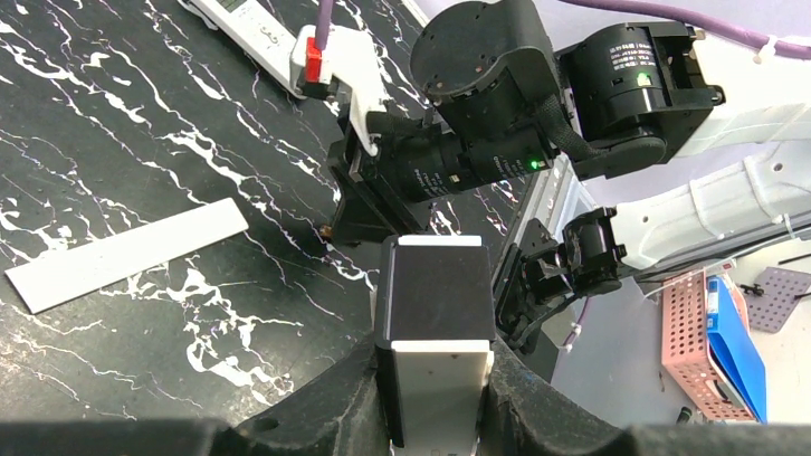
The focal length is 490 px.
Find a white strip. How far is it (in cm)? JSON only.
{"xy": [70, 273], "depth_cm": 29.8}
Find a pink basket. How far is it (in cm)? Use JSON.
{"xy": [686, 363], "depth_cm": 80.0}
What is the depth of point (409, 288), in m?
0.098
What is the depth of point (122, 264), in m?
0.319
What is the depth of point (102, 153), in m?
0.333
